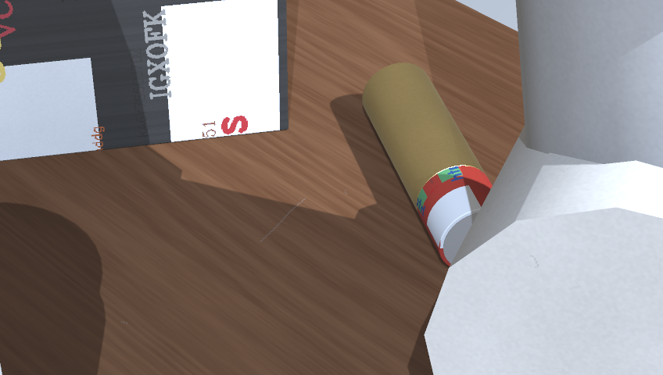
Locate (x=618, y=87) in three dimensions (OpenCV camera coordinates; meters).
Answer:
(0.040, -0.014, 0.214)

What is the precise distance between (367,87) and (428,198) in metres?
0.06

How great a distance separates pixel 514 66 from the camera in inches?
19.04

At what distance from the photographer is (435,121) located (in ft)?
1.39

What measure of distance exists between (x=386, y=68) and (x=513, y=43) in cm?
6.5

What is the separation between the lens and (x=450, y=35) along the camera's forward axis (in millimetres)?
498

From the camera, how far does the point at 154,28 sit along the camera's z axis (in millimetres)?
426

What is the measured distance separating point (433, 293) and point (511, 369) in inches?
6.46

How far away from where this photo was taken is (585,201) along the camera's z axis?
216 millimetres

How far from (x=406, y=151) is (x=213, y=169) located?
0.190ft

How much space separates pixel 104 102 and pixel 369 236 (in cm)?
8.6

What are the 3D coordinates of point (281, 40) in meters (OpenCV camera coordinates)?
(-0.014, -0.042, 0.436)

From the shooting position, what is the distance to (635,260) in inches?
8.47

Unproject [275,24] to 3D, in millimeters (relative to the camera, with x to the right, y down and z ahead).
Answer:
(-16, -46, 433)

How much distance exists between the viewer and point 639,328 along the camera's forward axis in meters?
0.22

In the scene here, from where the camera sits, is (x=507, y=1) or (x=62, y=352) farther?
(x=507, y=1)

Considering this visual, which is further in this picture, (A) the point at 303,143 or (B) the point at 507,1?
(B) the point at 507,1

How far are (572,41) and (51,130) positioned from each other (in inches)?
9.92

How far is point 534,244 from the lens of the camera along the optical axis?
0.723ft

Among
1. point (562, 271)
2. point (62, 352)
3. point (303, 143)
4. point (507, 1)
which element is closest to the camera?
point (562, 271)

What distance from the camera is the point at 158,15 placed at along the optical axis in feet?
1.39

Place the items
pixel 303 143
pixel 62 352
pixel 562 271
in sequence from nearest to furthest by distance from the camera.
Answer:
pixel 562 271
pixel 62 352
pixel 303 143
